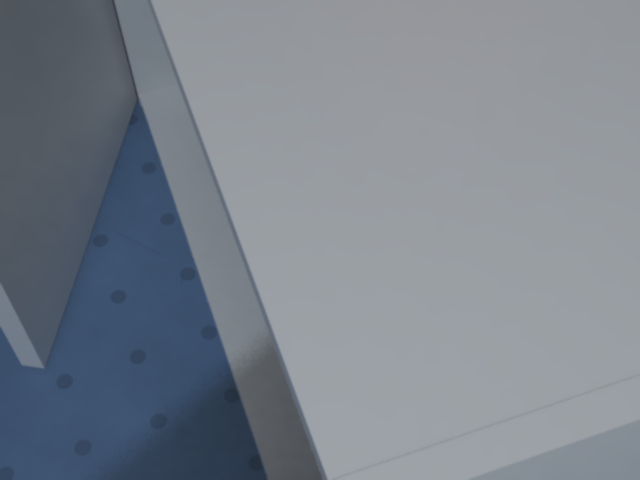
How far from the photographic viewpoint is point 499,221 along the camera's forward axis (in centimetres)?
35.4

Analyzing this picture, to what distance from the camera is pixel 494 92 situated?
1.257 feet

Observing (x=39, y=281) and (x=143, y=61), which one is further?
(x=143, y=61)

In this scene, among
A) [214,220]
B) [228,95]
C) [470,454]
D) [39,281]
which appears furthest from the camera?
[214,220]

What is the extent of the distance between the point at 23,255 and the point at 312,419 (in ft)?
1.079

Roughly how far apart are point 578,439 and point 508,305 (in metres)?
0.046

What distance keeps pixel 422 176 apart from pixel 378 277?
1.62 inches

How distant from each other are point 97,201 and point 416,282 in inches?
16.21

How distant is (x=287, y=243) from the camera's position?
35.2 centimetres

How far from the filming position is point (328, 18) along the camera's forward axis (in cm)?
40.5

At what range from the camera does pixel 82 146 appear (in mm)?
674

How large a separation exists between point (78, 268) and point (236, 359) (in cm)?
12.4

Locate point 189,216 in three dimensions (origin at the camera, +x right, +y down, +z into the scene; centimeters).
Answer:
(-8.2, -1.5, 70.4)

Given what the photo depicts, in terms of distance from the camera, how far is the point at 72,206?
0.670m

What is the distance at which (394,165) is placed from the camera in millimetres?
367

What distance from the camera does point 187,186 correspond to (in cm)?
71.7

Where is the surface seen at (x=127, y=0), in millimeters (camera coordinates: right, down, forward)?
(-119, -148, 691)

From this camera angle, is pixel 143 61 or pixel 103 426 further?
pixel 143 61

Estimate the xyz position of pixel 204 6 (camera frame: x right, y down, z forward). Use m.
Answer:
(-0.042, -0.085, 0.410)

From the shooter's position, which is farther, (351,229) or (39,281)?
(39,281)

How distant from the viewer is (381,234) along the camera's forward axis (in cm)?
35.2

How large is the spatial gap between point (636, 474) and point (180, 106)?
1.546ft

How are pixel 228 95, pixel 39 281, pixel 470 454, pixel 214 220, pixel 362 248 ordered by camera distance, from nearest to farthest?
pixel 470 454, pixel 362 248, pixel 228 95, pixel 39 281, pixel 214 220
